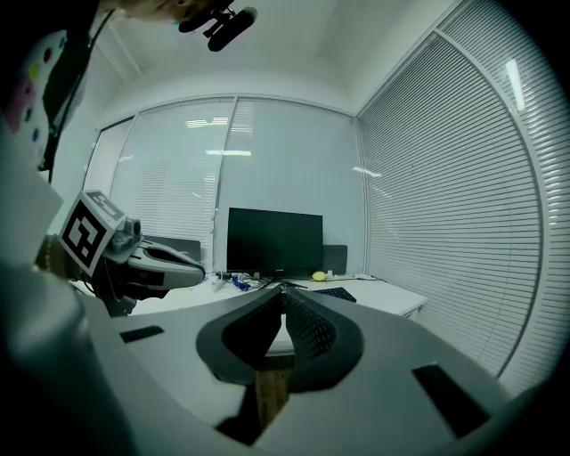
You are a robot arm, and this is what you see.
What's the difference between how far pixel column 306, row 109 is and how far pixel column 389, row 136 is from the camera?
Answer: 0.325m
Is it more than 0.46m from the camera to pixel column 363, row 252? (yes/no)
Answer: yes
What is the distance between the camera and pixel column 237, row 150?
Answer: 1.004m
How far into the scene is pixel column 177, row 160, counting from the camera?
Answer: 0.914m
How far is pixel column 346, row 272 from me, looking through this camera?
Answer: 1.020m
